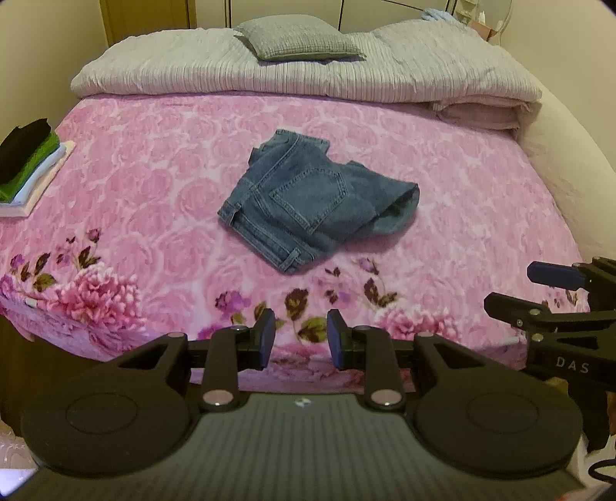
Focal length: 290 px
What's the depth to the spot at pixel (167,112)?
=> That's 803 mm.
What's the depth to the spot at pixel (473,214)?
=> That's 653 mm.
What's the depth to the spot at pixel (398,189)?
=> That's 612 mm.
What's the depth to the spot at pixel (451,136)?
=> That's 845 mm.
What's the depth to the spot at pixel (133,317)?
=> That's 453 mm.
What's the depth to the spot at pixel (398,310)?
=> That's 500 mm.
